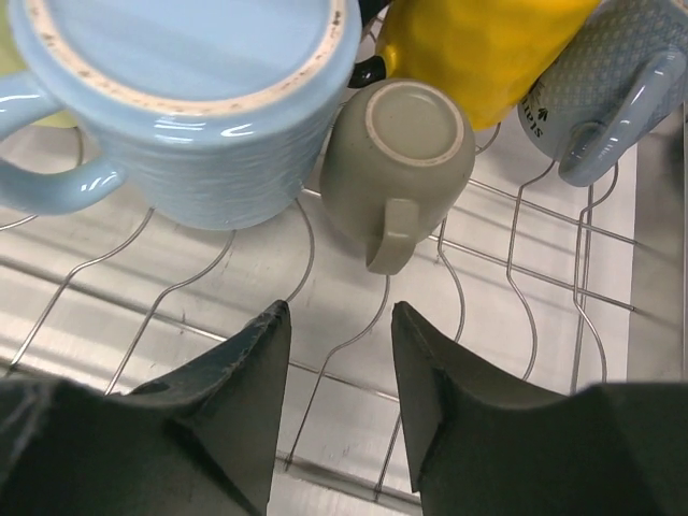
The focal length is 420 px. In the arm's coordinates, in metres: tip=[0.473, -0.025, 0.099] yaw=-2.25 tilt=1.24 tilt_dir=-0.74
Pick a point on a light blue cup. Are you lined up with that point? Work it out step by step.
Light blue cup: pixel (206, 99)
Where the gripper would land if it went straight down: (313, 345)
Error right in the image ≈ -0.047 m
Error up in the image ≈ 0.043 m
Image right, in the arm's axes = (cos(yaw), sin(yaw)) = (cos(-2.25), sin(-2.25)) = (-0.628, -0.778)
Image up, in the arm's axes = (-sin(yaw), cos(yaw)) = (0.778, -0.628)
Move = error right × image right + error up × image up = -0.047 × (-0.628, -0.778) + 0.043 × (0.778, -0.628) = (0.063, 0.010) m
New position = tip + move = (0.473, -0.025) + (0.063, 0.010) = (0.536, -0.015) m
Length of the move = √(0.063² + 0.010²) = 0.064 m
Lined up (within 0.02 m)? 0.064 ≥ 0.02, so no
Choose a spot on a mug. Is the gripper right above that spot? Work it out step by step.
Mug: pixel (400, 155)
Where the gripper would land if it went straight down: (313, 345)
Error right in the image ≈ 0.019 m
Error up in the image ≈ 0.056 m
Image right, in the arm's axes = (cos(yaw), sin(yaw)) = (cos(-2.25), sin(-2.25)) = (-0.628, -0.778)
Image up, in the arm's axes = (-sin(yaw), cos(yaw)) = (0.778, -0.628)
Move = error right × image right + error up × image up = 0.019 × (-0.628, -0.778) + 0.056 × (0.778, -0.628) = (0.032, -0.050) m
New position = tip + move = (0.473, -0.025) + (0.032, -0.050) = (0.505, -0.075) m
Length of the move = √(0.032² + (-0.050)²) = 0.059 m
Lined up (within 0.02 m)? 0.059 ≥ 0.02, so no
